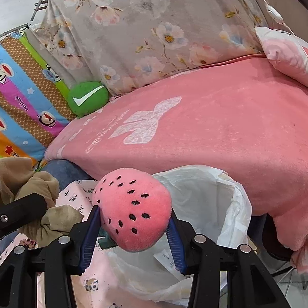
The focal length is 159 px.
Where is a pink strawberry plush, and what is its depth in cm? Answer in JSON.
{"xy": [134, 210], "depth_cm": 9.9}
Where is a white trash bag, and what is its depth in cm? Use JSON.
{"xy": [208, 202], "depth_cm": 32.5}
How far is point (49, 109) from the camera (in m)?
1.082
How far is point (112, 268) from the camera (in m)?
0.229
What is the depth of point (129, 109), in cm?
72.1
